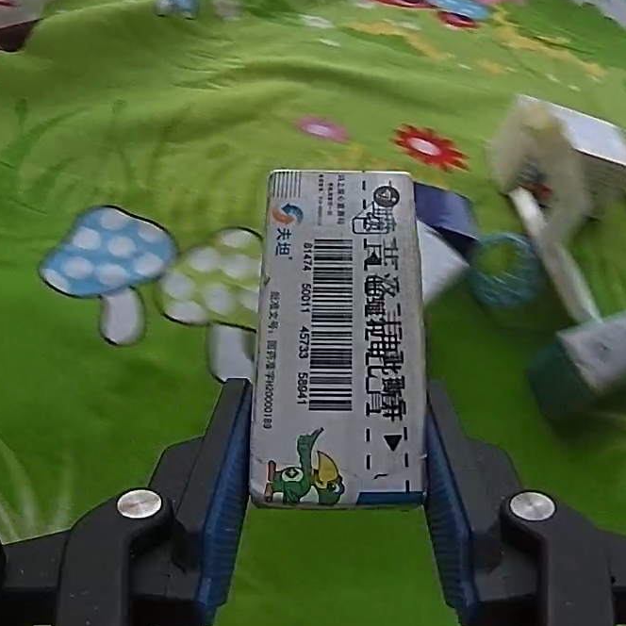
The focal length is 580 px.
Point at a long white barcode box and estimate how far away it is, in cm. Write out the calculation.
Pixel: (337, 336)
Edges: (257, 338), (424, 342)
Size in pixels = sqrt((424 - 257)^2 + (342 - 338)^2) = 167 px
Physical size ≈ 3.1 cm
Distance from the camera = focal length * physical size / size in pixels = 580 * 3.1 / 167 = 10.8 cm
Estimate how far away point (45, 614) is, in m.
0.060
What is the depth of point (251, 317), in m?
0.211
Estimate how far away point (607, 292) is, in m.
0.270
